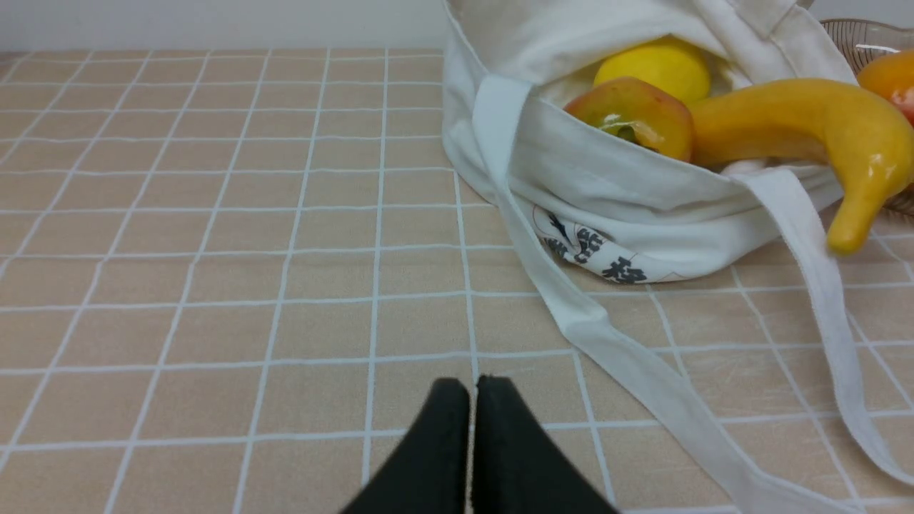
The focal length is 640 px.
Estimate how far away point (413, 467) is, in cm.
8.3
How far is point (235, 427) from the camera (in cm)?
27.4
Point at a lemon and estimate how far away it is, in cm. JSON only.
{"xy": [665, 61], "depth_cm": 39.9}
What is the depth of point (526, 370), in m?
0.298
